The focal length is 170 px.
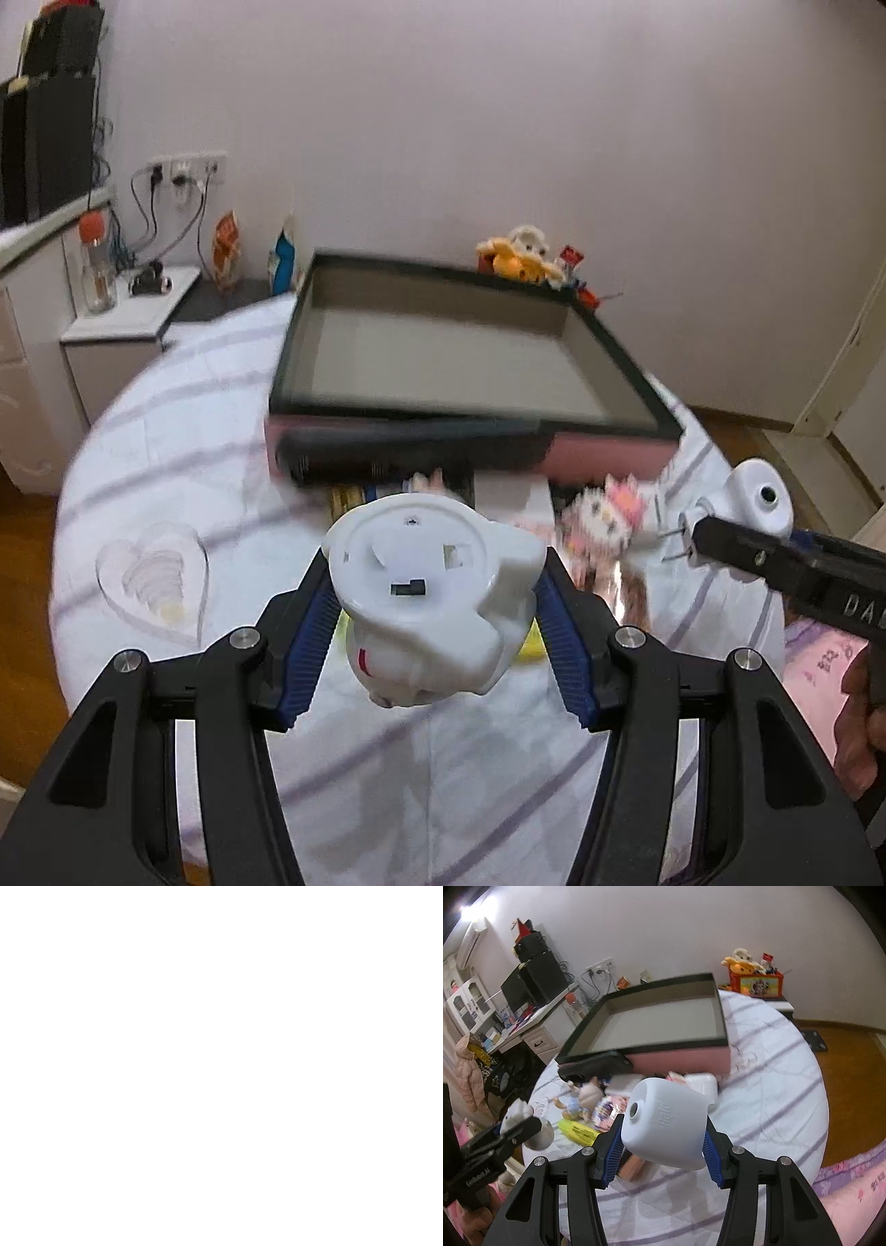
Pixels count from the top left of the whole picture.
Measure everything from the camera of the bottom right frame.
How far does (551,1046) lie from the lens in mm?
967

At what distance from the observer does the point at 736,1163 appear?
66 millimetres

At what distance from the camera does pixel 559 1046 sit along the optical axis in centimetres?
98.8

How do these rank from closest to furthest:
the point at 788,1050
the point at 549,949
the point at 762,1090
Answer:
the point at 762,1090 → the point at 788,1050 → the point at 549,949

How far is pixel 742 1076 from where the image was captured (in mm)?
199

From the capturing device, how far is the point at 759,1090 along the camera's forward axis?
179 millimetres

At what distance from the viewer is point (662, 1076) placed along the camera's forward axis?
0.23 metres

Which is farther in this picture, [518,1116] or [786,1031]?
[786,1031]

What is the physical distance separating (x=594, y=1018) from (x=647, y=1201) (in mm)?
374

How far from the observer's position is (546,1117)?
0.25m

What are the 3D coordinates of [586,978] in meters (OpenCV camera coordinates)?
(-0.582, -0.757, 1.088)

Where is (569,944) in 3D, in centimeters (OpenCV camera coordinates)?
(-68.6, -98.2, 85.3)

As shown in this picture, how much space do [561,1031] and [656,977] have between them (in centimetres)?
76.1

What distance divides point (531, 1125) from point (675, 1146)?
0.460 ft

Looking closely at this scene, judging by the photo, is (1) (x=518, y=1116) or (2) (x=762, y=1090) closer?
(1) (x=518, y=1116)

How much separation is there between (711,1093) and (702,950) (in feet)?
3.59

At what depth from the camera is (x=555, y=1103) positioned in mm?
214

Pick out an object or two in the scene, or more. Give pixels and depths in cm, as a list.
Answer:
- copper cylinder (637,1163): 14.6 cm
- baby doll (584,1096): 21.6 cm
- astronaut (516,1113): 12.2 cm
- black case (598,1065): 21.9 cm
- white earbud case (701,1083): 18.7 cm
- yellow highlighter (579,1131): 20.1 cm
